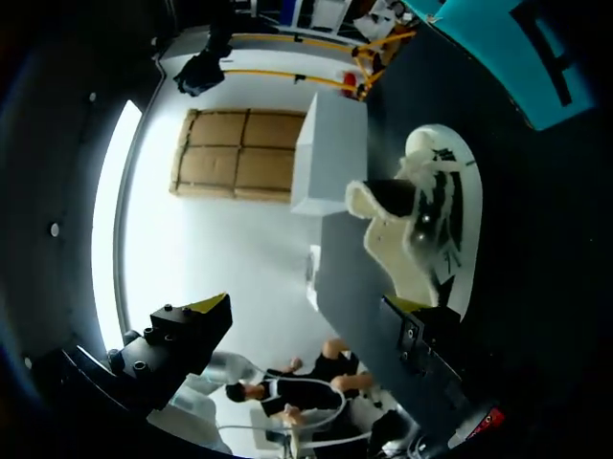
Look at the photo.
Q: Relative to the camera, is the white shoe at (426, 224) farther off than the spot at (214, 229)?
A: No
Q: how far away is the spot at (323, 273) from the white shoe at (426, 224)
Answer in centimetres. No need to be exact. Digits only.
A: 64
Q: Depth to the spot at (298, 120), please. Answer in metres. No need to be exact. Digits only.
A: 1.57
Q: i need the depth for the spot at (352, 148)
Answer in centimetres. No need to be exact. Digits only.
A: 45
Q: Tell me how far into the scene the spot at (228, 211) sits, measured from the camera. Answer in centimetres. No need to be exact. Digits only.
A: 156
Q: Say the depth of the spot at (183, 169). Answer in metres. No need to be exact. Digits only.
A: 1.42
